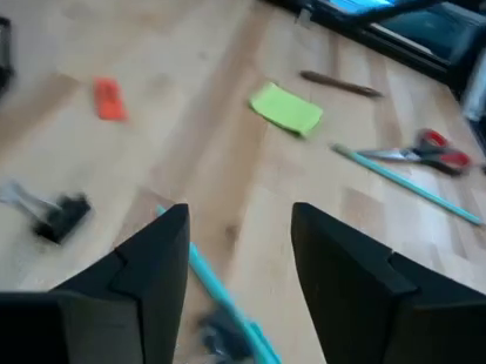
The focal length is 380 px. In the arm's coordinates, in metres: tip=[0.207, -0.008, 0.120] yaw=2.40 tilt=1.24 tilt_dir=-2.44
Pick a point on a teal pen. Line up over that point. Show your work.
Teal pen: pixel (215, 283)
Spot straight below the gripper: below the image
Error right in the image ≈ 0.040 m
Error up in the image ≈ 0.061 m
Image right, in the arm's axes = (cos(yaw), sin(yaw)) = (cos(2.40), sin(2.40)) = (-0.737, 0.675)
Image up, in the arm's axes = (-sin(yaw), cos(yaw)) = (-0.675, -0.737)
Move = error right × image right + error up × image up = 0.040 × (-0.737, 0.675) + 0.061 × (-0.675, -0.737) = (-0.071, -0.018) m
Goal = tip + move = (0.207, -0.008) + (-0.071, -0.018) = (0.136, -0.026) m
Length of the move = √((-0.071)² + (-0.018)²) = 0.073 m
Lined up before the move (within 0.02 m)? 0.073 ≥ 0.02, so no
